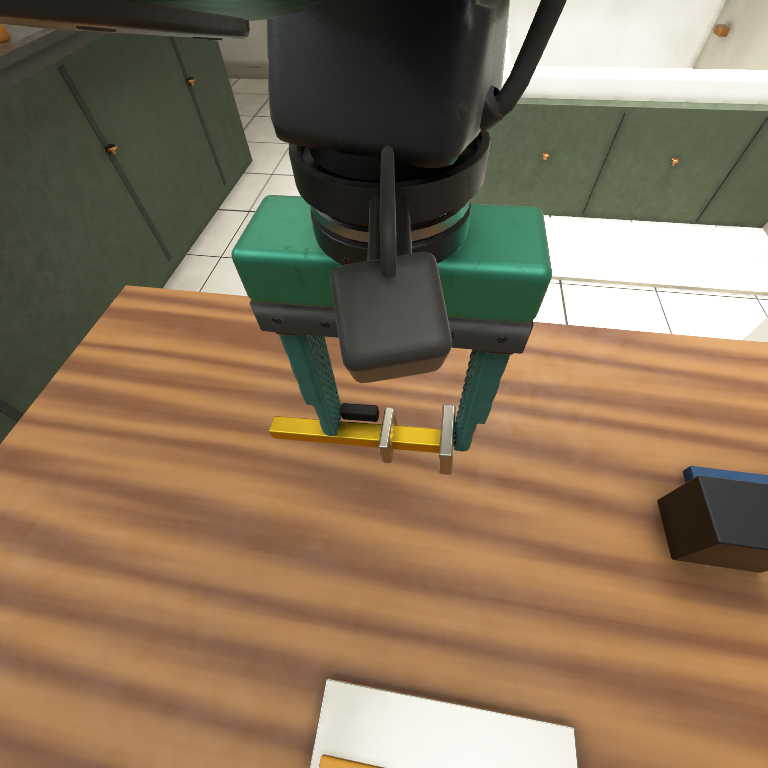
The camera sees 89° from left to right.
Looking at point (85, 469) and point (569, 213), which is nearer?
point (85, 469)

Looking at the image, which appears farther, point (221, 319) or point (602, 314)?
point (602, 314)

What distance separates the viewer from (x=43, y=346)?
132.5cm

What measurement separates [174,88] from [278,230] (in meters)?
2.29

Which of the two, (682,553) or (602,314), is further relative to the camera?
(602,314)

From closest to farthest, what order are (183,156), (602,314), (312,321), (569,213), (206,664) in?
(312,321), (206,664), (602,314), (183,156), (569,213)

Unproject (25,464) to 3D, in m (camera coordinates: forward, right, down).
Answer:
(0.457, -0.421, 0.095)

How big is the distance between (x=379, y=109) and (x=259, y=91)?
410.9 cm

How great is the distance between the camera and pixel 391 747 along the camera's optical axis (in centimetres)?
29.8

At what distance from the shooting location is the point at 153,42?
165.0cm

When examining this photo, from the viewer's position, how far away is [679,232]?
6.463ft

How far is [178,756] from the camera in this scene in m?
0.31

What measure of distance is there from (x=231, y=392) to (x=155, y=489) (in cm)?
14.1

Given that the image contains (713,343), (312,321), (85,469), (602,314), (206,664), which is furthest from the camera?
(602,314)

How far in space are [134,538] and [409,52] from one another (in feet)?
1.55

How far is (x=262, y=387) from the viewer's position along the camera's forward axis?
51.1cm

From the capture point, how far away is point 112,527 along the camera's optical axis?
412 mm

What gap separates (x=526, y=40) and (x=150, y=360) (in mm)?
573

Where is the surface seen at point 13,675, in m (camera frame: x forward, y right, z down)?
(0.341, -0.325, 0.255)

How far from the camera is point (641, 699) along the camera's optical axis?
12.59 inches

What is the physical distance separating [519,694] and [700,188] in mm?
2457

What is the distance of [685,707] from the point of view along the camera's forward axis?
31.6 cm

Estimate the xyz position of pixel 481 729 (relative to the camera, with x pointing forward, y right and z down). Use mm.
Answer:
(303, 76, 269)
